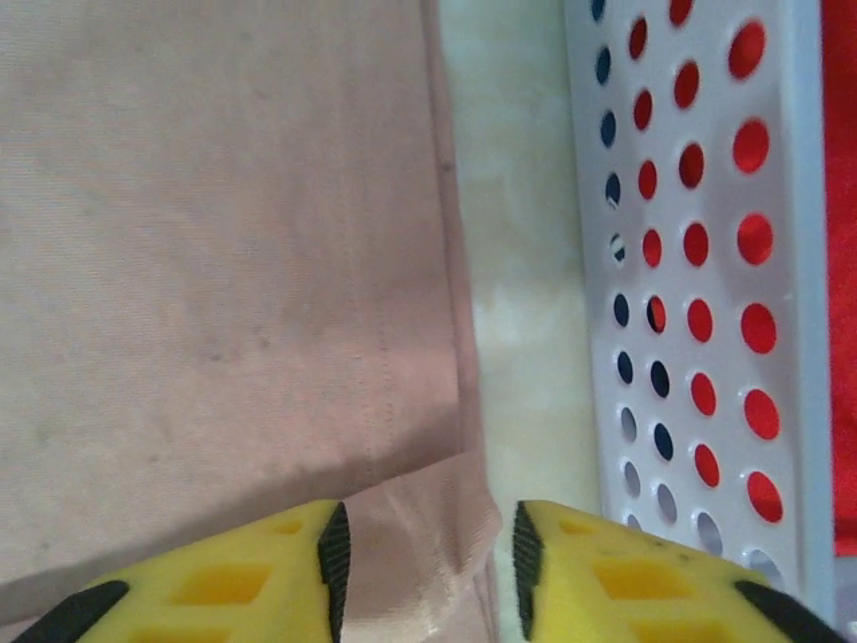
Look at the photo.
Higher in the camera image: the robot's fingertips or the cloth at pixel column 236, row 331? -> the cloth at pixel column 236, row 331
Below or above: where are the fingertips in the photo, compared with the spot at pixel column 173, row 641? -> above
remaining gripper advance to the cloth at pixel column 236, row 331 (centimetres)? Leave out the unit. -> 5.4
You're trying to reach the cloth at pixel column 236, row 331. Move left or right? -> left
